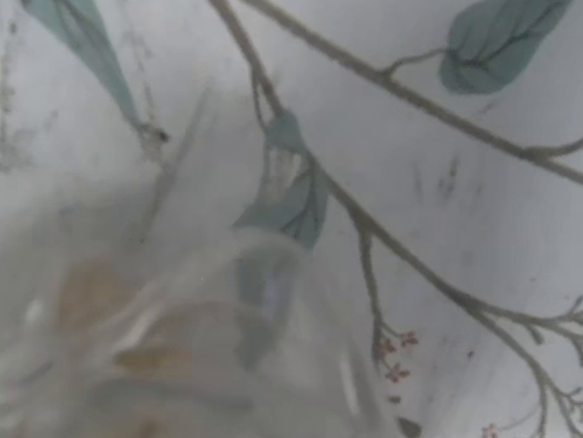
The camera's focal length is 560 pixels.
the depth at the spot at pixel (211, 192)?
approximately 8.7 centimetres
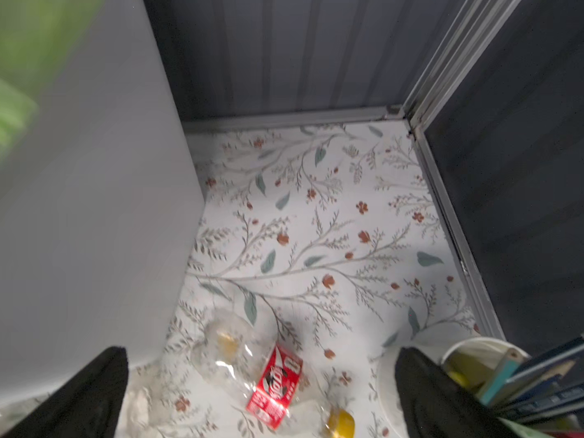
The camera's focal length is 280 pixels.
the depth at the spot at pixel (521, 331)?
approximately 36.7 centimetres
